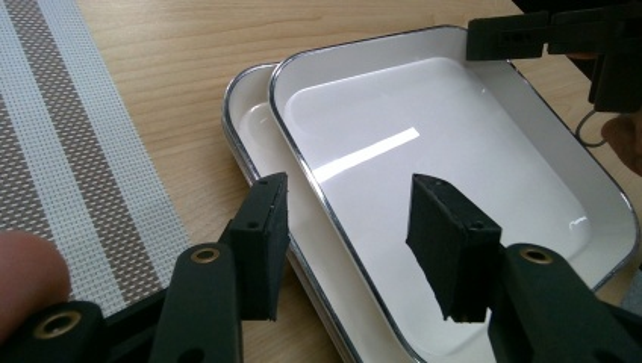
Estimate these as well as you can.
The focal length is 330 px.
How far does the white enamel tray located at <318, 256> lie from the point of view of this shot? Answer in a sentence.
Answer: The distance from the camera to the white enamel tray located at <318, 256> comes out to 13.4 centimetres.
